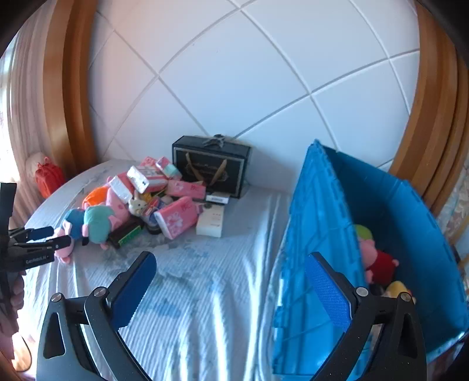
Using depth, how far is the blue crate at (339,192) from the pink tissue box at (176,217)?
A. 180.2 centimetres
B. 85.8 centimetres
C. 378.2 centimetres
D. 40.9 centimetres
D.
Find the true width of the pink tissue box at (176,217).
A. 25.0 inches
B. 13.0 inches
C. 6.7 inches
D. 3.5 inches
D.
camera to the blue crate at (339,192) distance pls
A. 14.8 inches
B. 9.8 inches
B.
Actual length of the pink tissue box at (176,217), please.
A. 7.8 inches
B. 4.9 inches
B.
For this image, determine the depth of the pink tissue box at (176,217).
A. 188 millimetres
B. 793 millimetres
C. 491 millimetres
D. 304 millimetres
C.
